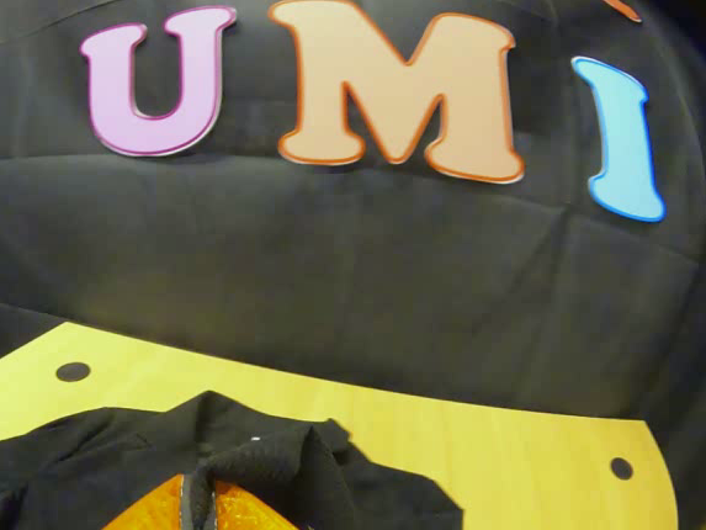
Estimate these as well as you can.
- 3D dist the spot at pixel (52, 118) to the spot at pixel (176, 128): 25.7 cm
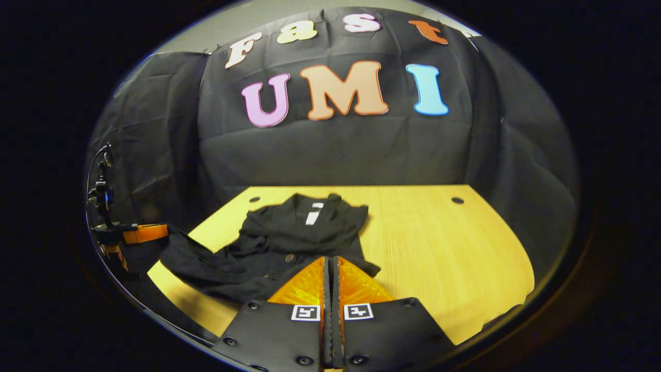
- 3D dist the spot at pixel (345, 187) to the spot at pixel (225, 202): 88.1 cm
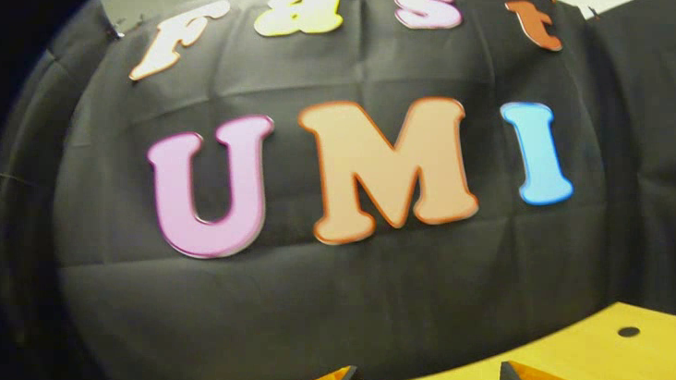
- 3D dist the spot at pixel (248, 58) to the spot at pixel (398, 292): 68.4 cm
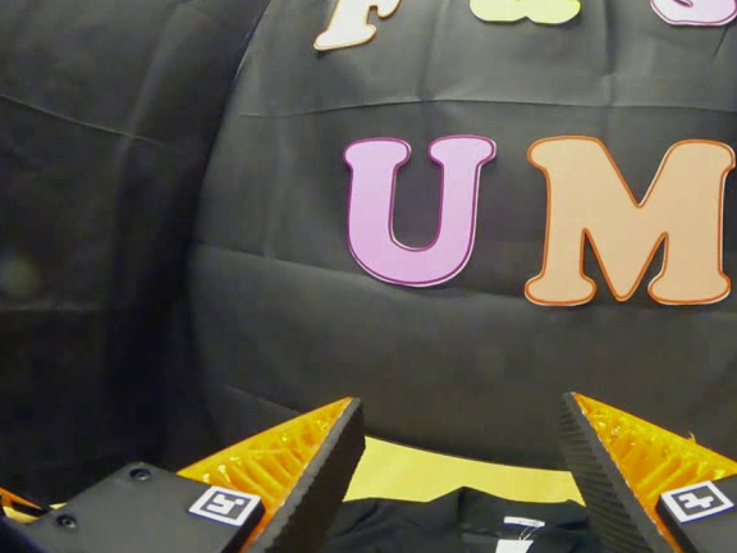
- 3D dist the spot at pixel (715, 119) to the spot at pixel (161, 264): 117.2 cm
